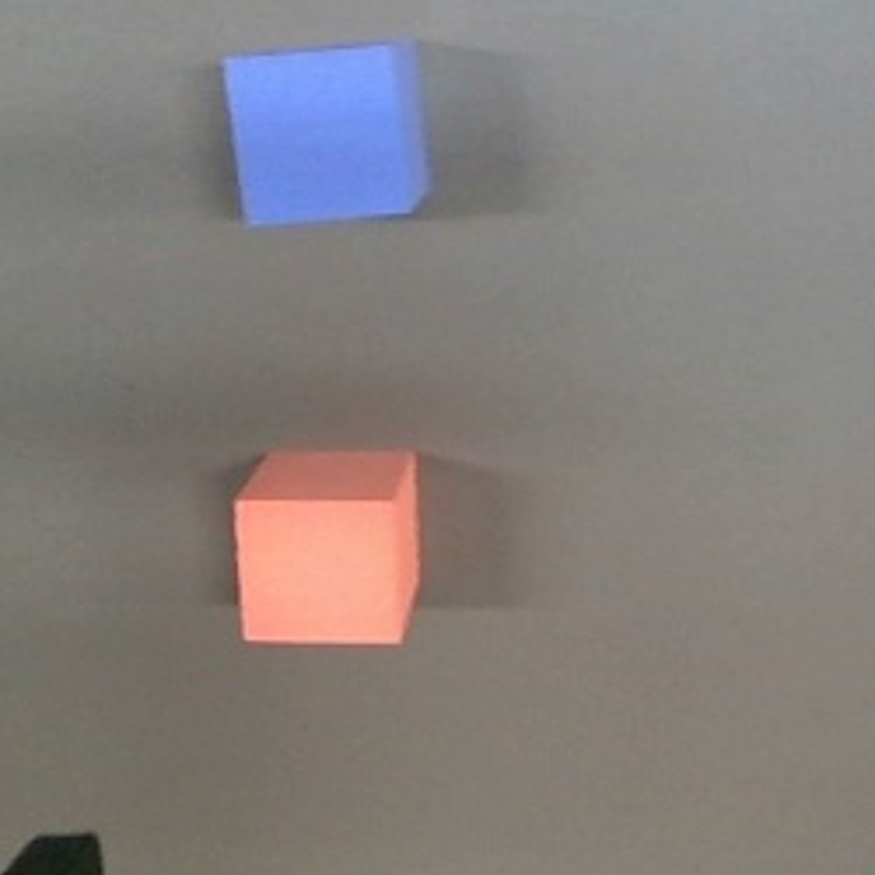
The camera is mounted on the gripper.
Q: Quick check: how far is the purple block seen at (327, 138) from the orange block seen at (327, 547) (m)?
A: 0.16
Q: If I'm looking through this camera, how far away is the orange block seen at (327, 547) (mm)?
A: 522
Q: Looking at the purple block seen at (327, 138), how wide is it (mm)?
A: 67
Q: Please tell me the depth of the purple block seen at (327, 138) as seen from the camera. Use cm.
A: 48
